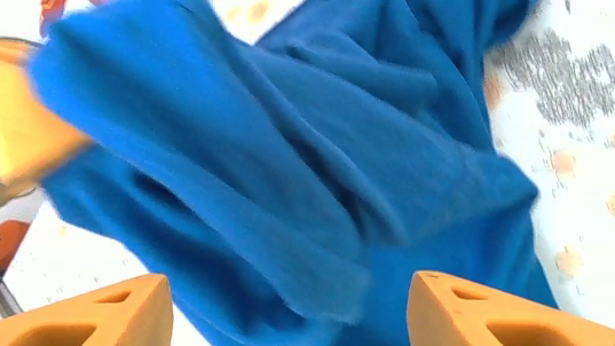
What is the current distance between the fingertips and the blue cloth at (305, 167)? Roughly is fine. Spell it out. Five centimetres.
